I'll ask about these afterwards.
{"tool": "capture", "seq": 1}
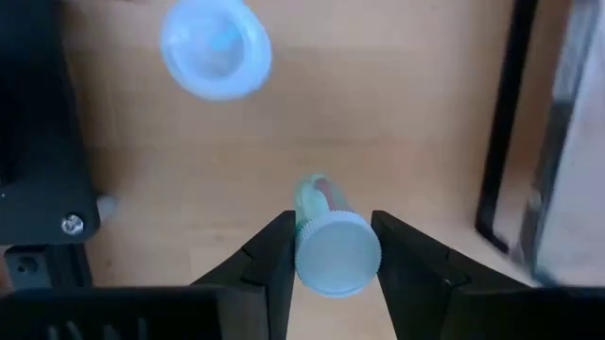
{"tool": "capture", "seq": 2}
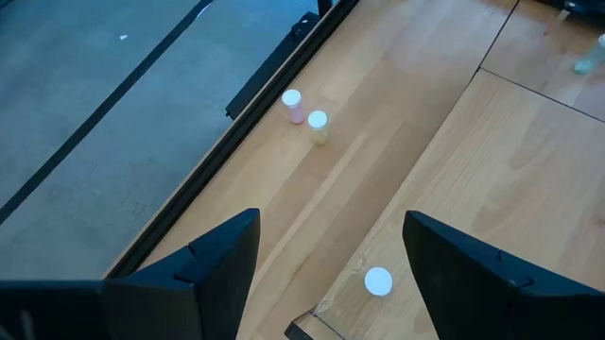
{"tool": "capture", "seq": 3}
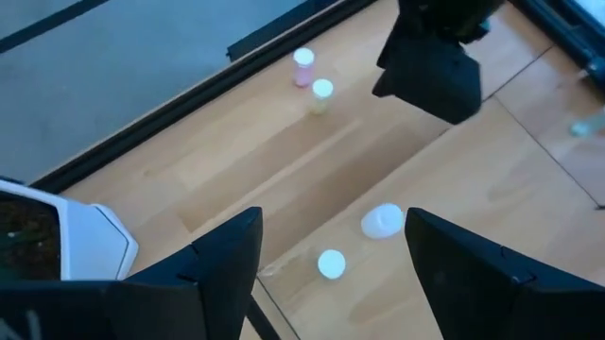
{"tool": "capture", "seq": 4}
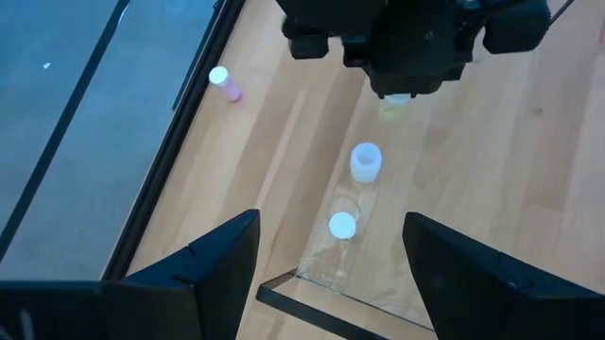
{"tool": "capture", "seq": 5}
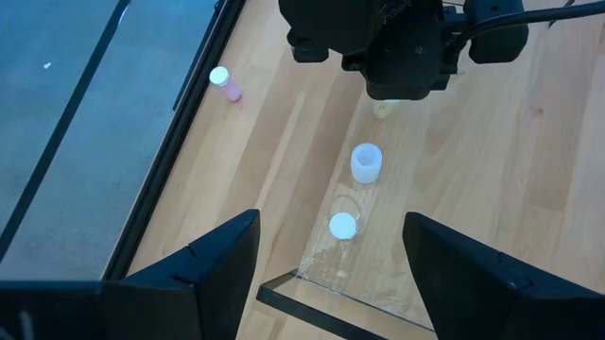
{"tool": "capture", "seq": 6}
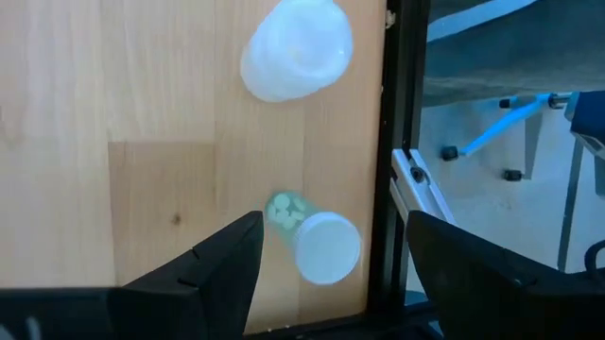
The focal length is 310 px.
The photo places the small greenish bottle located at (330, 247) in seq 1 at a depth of 3.6 in.
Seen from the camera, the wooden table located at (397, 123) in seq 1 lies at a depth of 6.5 in.
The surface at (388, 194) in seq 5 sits 14.5 in from the camera.
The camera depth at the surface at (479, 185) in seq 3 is 15.6 in.
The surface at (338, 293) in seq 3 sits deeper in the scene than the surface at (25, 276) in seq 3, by 3.5 in.
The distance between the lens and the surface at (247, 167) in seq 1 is 6.6 in.
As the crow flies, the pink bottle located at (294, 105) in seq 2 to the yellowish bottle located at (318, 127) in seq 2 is 2.0 in.
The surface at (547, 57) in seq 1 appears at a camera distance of 5.3 in.
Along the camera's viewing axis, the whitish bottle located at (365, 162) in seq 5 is 12.5 in out.
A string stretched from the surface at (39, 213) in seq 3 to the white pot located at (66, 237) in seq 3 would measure 1.8 in.
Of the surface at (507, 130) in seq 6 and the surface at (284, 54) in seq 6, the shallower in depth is the surface at (284, 54) in seq 6.
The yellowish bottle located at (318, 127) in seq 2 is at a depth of 16.5 in.
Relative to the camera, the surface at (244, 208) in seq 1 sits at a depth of 6.9 in.
